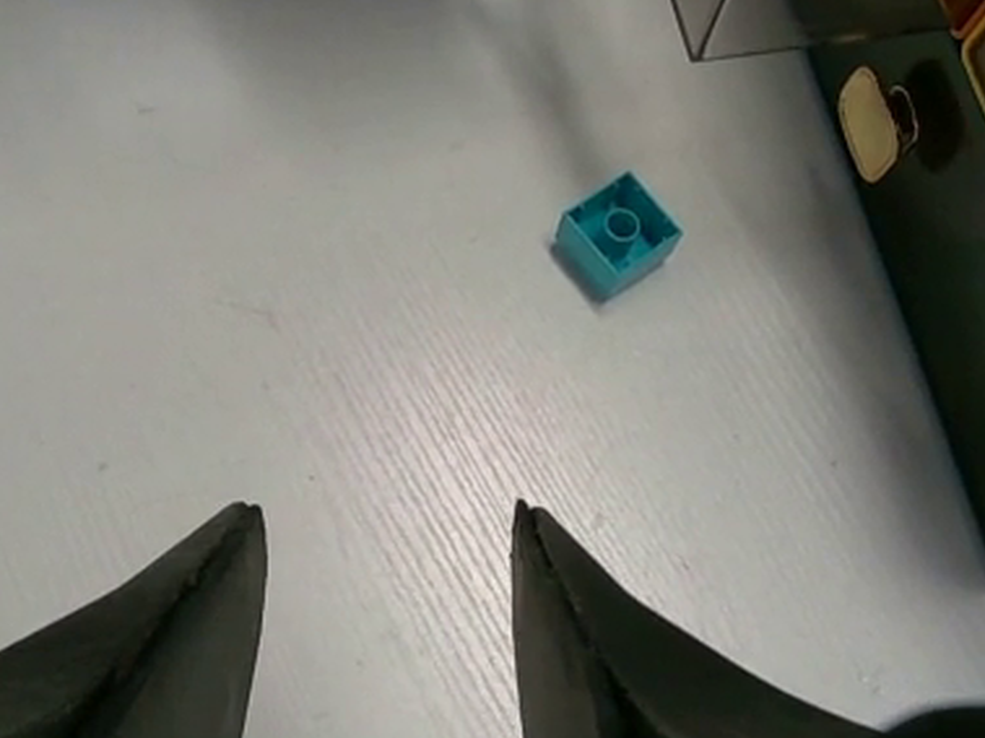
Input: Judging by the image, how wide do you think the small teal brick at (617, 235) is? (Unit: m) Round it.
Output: 0.04
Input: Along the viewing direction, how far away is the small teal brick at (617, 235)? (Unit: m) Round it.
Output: 0.38
